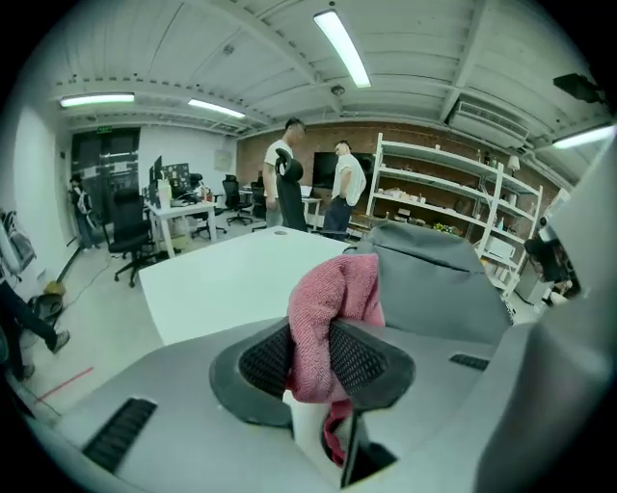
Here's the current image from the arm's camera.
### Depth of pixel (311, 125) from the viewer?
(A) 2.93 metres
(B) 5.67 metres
A

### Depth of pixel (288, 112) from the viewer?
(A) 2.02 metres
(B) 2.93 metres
B

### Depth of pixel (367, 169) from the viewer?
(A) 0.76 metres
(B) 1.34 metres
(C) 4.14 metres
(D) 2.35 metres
D

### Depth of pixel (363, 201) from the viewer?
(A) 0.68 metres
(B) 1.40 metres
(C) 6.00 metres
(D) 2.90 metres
D

